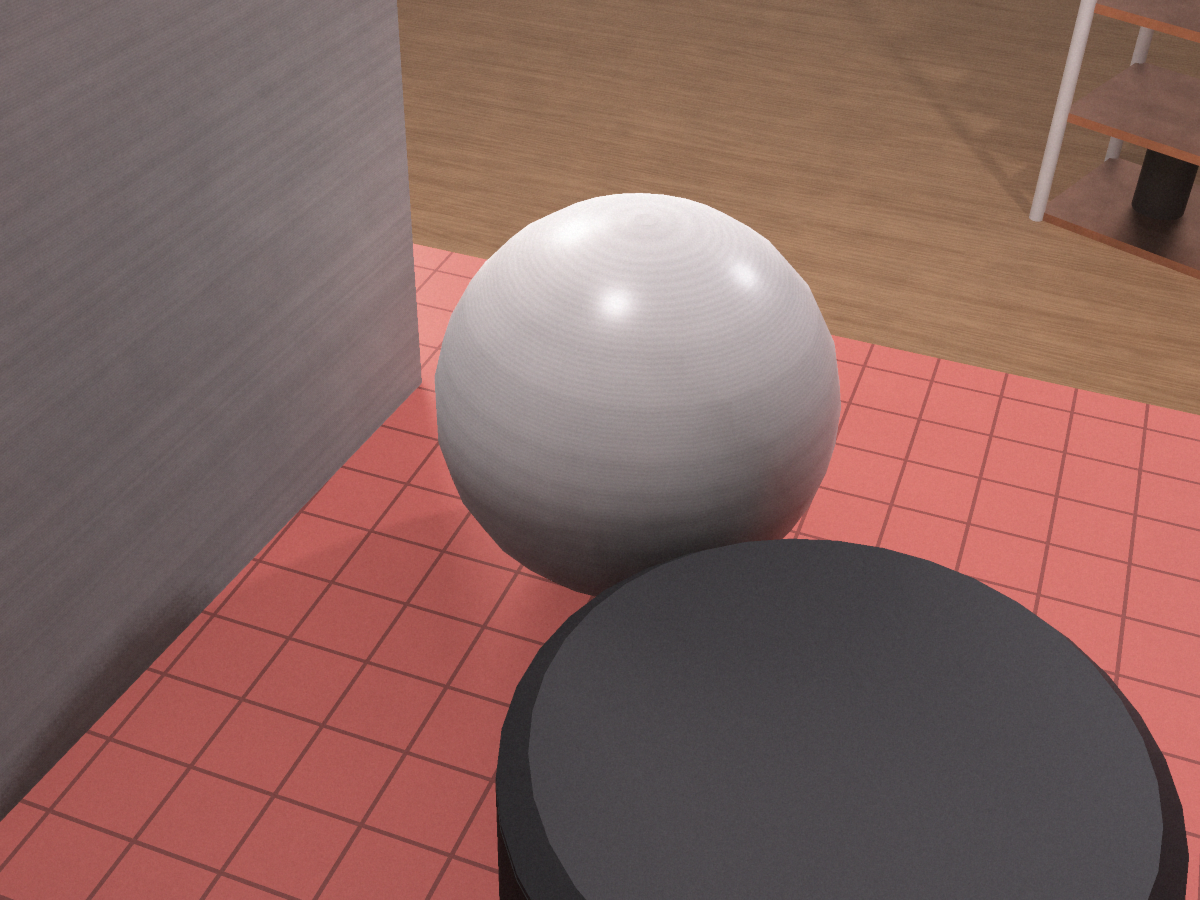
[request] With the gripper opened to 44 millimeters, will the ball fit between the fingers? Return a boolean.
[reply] false
